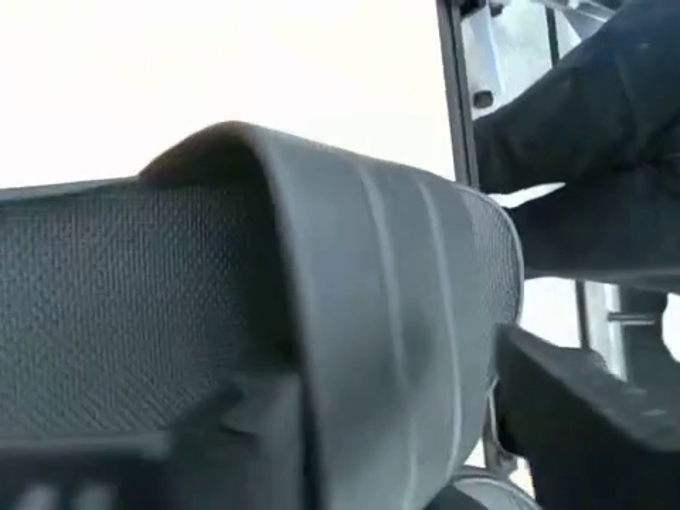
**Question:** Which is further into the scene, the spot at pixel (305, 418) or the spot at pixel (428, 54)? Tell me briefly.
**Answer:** The more distant is the spot at pixel (428, 54).

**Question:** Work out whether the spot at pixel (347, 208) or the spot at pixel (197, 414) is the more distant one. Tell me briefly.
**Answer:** The spot at pixel (347, 208), it's more distant.

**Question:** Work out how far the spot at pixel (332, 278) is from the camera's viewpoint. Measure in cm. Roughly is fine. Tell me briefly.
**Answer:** 10 centimeters from the camera.

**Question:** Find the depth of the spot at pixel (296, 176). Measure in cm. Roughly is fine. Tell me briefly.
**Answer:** The camera is 10 centimeters from the spot at pixel (296, 176).

